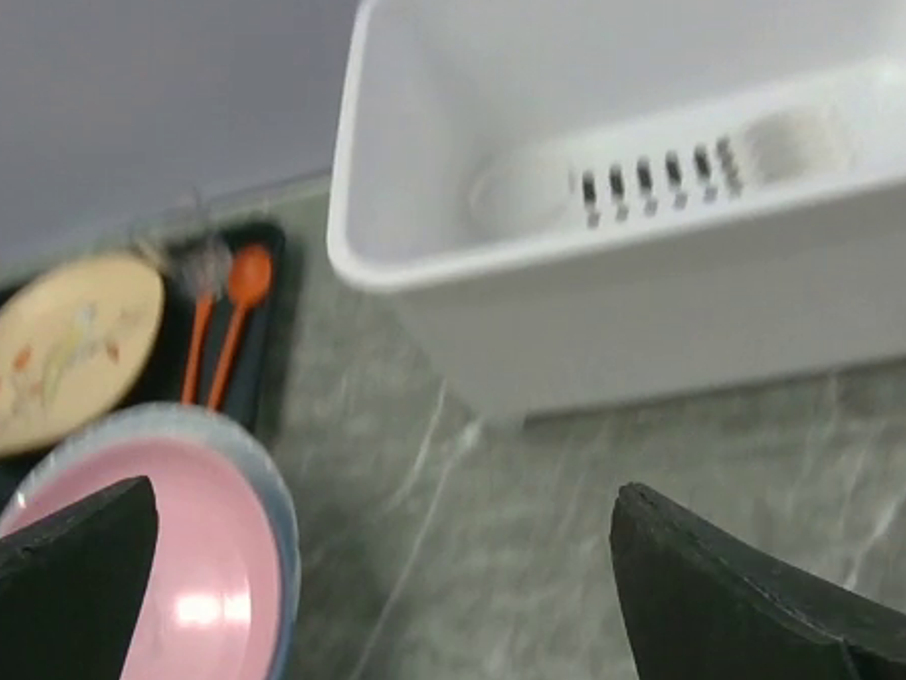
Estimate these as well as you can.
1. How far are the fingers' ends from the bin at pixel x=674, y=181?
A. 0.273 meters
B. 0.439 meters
B
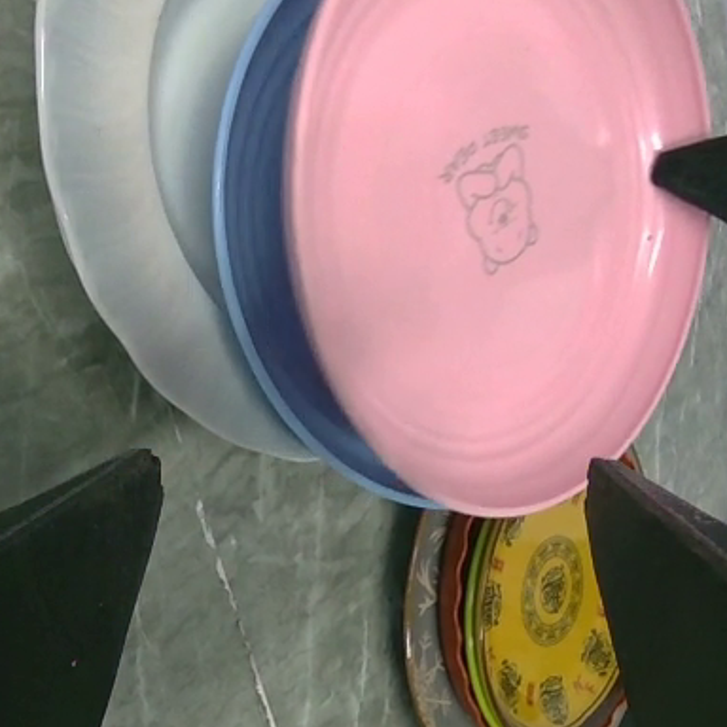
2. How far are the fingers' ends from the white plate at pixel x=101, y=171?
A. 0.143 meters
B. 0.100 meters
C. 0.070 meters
B
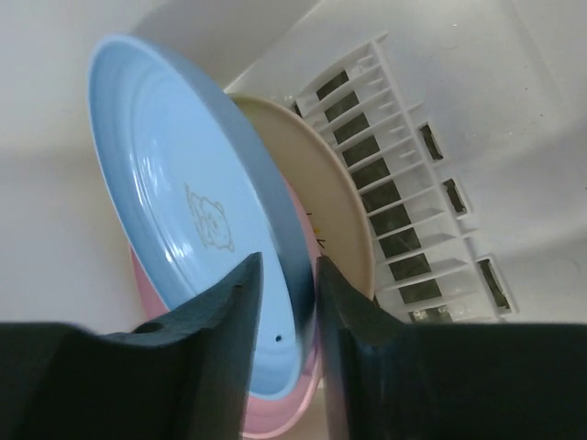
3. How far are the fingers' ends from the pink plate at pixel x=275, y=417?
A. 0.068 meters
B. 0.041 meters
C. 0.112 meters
C
